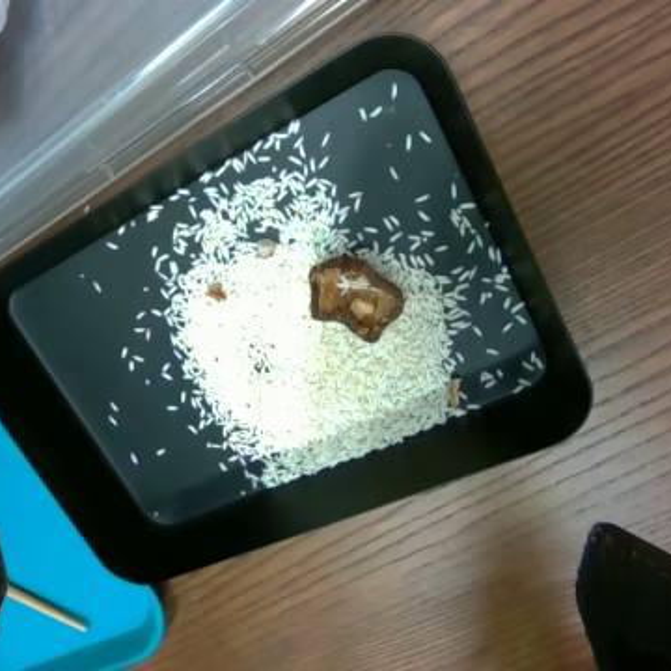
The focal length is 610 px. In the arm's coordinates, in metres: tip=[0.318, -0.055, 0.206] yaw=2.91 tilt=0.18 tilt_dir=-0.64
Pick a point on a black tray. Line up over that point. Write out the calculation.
Black tray: at (153, 547)
Going straight down, the gripper lands at: (360, 259)
Gap right in the image ≈ -0.115 m
Gap up in the image ≈ -0.178 m
Image right, in the arm's axes = (cos(yaw), sin(yaw)) = (cos(2.91), sin(2.91)) = (-0.973, 0.230)
Image up, in the arm's axes = (-sin(yaw), cos(yaw)) = (-0.230, -0.973)
Move = gap right × image right + gap up × image up = -0.115 × (-0.973, 0.230) + (-0.178) × (-0.230, -0.973) = (0.153, 0.147) m
Goal = tip + move = (0.318, -0.055) + (0.153, 0.147) = (0.471, 0.092) m
Length of the move = √(0.153² + 0.147²) = 0.212 m
Already lined up (within 0.02 m)? 0.212 ≥ 0.02, so no
